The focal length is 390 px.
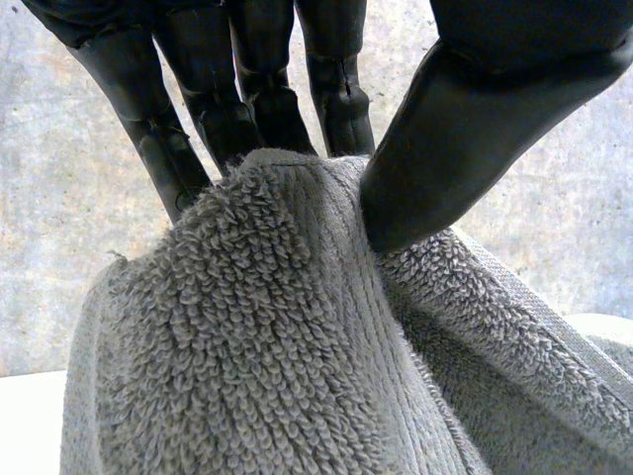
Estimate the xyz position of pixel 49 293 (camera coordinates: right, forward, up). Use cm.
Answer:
(-35.8, 51.5, -7.0)

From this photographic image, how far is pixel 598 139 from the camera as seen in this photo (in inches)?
33.73

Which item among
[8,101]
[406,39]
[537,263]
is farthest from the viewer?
[537,263]

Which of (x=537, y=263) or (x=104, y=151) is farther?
(x=537, y=263)

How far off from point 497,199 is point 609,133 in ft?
1.177

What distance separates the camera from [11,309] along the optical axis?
502mm

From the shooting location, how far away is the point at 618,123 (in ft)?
2.873

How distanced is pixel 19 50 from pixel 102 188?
0.192 metres

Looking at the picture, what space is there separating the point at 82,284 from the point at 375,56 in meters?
0.575

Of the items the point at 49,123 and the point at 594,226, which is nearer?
the point at 49,123

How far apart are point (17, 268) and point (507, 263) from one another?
2.729 ft

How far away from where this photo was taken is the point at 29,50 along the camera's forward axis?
49.0cm

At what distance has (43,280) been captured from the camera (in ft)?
1.679

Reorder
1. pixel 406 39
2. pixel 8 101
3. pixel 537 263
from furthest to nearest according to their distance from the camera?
pixel 537 263, pixel 406 39, pixel 8 101

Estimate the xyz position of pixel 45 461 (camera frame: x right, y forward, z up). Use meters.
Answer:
(-0.241, 0.341, -0.195)

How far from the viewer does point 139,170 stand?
543 mm

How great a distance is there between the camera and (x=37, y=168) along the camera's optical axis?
502mm

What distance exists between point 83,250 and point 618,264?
110.2 centimetres

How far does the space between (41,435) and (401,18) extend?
769mm

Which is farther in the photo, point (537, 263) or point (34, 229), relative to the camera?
point (537, 263)

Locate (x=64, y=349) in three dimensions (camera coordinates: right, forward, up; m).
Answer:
(-0.344, 0.524, -0.148)

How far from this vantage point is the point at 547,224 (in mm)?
819

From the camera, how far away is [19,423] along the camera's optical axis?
0.401 m
